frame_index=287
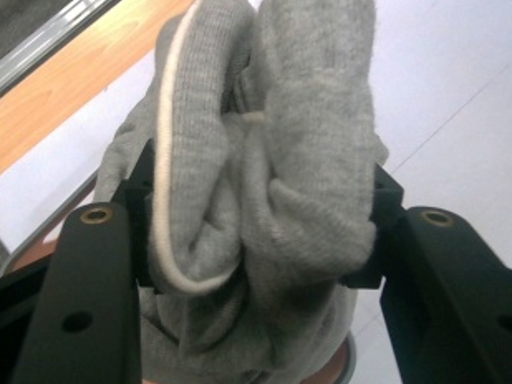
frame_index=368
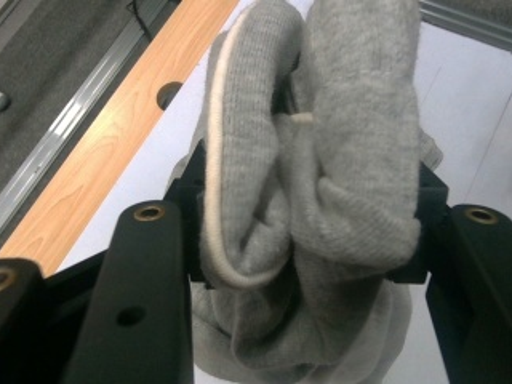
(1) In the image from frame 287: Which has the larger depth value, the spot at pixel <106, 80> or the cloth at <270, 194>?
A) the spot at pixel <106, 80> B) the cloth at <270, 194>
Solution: A) the spot at pixel <106, 80>
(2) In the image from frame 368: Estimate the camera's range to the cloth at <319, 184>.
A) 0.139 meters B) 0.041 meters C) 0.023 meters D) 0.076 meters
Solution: D) 0.076 meters
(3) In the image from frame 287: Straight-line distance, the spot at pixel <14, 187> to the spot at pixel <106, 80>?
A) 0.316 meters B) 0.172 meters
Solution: B) 0.172 meters
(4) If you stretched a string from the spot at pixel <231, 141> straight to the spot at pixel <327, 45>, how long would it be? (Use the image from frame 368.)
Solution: 0.031 meters
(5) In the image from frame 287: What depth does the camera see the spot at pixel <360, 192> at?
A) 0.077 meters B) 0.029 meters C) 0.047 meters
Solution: A) 0.077 meters
